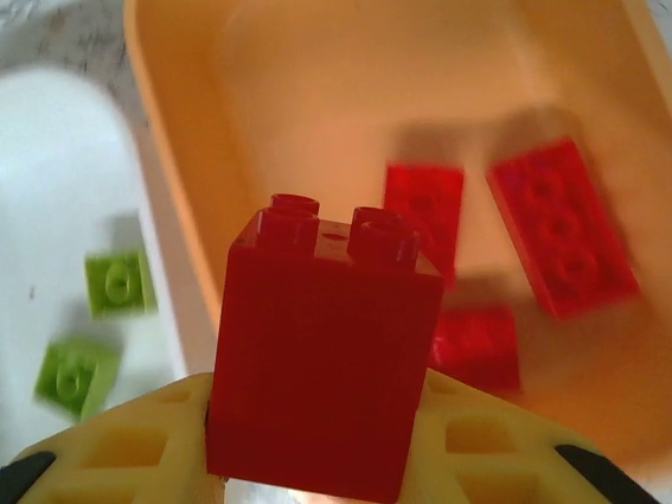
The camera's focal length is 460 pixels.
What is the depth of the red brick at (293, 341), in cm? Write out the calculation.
True span ≈ 2.7 cm
Endpoints: (219, 329), (428, 364)
Span in the image = √((428 - 219)² + (364 - 329)²) = 212 px
Distance = focal length × true span / span in the image = 460 × 2.7 / 212 = 5.9 cm
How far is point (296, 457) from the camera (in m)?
0.063
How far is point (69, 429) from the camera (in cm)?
6.4
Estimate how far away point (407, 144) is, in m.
0.210
